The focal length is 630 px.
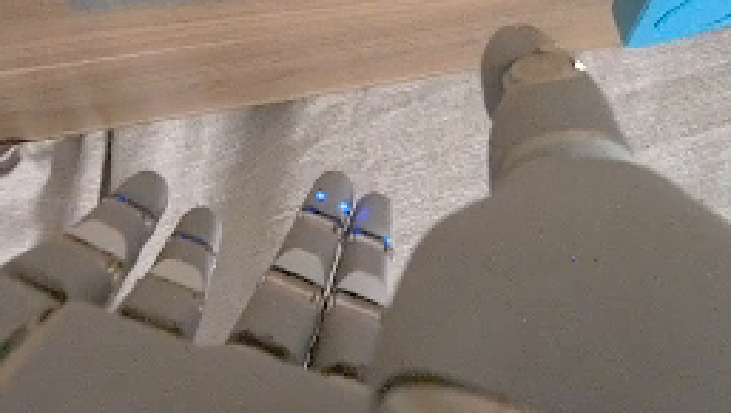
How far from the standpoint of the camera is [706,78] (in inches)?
27.02

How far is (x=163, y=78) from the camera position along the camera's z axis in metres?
0.49

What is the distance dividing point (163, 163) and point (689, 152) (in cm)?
54.0

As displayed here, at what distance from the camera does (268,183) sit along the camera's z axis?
621 mm

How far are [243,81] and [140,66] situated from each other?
9.9cm

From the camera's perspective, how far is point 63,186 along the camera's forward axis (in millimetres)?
588

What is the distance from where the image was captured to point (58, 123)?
0.55 m

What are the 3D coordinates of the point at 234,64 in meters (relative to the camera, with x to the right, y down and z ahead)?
(-0.104, -0.103, 0.492)

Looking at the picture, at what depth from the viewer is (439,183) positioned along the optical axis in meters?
0.63

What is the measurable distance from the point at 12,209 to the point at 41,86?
0.539 ft

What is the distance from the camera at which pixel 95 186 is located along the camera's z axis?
59.1 centimetres

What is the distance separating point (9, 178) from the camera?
1.841 feet

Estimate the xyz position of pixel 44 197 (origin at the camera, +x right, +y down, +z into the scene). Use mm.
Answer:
(-304, -7, 585)

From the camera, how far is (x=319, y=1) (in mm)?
415

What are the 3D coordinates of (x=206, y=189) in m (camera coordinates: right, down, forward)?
(-0.161, -0.016, 0.630)
